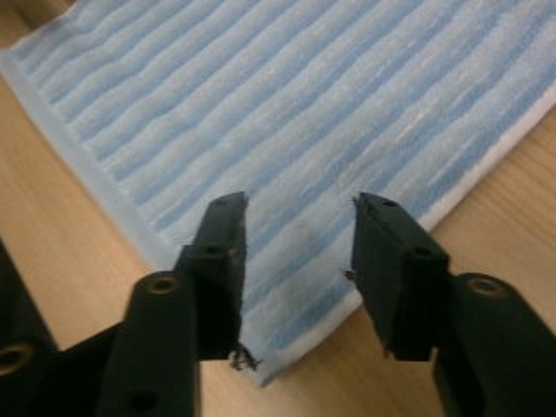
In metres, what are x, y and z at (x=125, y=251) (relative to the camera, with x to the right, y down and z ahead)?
(-0.071, 0.020, 0.173)

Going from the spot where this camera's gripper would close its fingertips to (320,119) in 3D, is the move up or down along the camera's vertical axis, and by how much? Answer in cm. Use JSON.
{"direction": "up", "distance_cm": 5.0}

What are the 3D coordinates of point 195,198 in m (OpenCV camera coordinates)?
(-0.039, -0.005, 0.178)

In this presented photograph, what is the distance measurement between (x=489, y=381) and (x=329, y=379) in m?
0.098

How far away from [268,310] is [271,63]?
5.13 inches

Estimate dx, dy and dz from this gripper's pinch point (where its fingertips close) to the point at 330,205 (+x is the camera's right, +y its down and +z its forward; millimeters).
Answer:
(19, -8, 54)

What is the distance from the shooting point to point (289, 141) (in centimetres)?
18.3

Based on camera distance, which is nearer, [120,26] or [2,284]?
[2,284]

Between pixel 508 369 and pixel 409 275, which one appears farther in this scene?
pixel 409 275

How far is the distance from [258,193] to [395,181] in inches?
2.40

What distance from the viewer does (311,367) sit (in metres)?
0.143

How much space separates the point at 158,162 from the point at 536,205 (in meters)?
0.169

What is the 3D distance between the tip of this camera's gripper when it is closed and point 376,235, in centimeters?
3.1

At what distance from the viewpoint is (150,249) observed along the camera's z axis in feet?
0.562

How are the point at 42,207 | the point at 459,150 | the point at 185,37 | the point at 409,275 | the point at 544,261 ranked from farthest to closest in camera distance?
1. the point at 185,37
2. the point at 42,207
3. the point at 459,150
4. the point at 544,261
5. the point at 409,275

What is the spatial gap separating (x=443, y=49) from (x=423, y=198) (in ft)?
0.275

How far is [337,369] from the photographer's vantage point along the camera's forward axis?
14.1 centimetres

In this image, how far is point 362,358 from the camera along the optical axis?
0.464 ft

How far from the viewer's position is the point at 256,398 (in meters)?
0.141

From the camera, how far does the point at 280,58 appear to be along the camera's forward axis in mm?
205

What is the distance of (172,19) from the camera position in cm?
23.1

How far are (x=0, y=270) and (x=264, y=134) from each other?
0.152 metres

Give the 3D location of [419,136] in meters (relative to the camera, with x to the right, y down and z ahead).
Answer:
(0.064, -0.033, 0.174)

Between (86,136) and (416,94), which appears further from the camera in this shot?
(86,136)

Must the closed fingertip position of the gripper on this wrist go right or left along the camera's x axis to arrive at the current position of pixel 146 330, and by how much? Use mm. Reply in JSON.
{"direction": "left", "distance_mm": 25}

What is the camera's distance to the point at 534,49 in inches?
7.22

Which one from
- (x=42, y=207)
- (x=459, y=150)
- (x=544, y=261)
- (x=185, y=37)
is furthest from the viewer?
(x=185, y=37)
